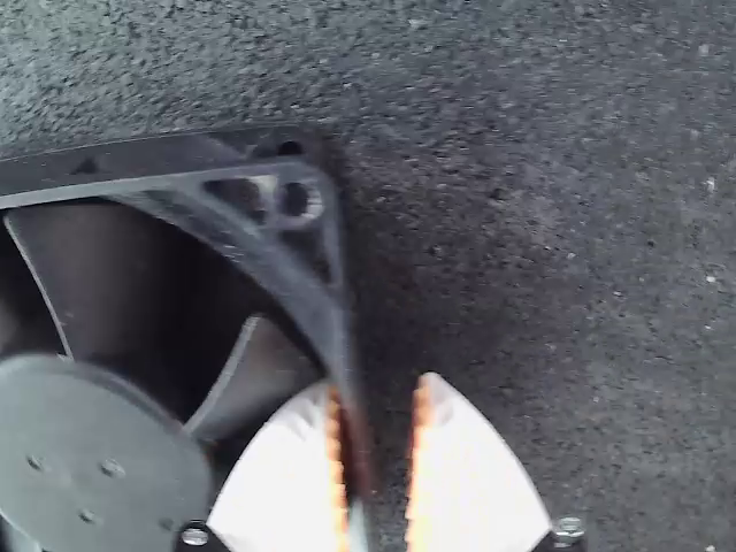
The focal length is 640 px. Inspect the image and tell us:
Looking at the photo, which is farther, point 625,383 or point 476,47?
point 625,383

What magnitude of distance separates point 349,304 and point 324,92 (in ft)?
0.121

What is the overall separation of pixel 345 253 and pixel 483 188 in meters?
0.026

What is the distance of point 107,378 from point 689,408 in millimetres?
110

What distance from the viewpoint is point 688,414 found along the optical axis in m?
0.115

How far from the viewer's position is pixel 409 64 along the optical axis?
95 millimetres

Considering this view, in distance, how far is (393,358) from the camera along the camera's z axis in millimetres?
116

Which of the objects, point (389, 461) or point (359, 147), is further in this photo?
point (389, 461)

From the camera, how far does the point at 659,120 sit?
0.094 m

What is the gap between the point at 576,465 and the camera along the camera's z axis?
122 mm

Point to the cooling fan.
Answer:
(104, 447)

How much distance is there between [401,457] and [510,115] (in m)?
0.070

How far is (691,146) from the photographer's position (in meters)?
0.094

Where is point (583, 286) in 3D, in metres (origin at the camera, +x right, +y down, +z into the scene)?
(0.036, -0.001, 0.107)

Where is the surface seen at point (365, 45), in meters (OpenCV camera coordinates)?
(-0.002, -0.039, 0.095)

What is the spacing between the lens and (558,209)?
10.2 centimetres

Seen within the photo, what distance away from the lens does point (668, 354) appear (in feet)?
0.361
